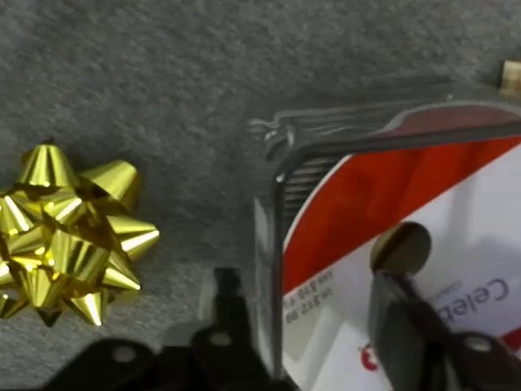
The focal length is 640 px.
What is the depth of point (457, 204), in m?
0.165
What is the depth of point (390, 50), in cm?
22.2
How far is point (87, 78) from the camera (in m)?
0.214
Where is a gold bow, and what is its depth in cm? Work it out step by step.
Pixel: (55, 237)
Edge pixels: (20, 176), (105, 305)
Size in pixels = sqrt((105 - 20)^2 + (305 - 176)^2) = 154 px
Physical size: about 5.4 cm
Distance = focal length * physical size / size in pixels = 640 * 5.4 / 154 = 22.4 cm
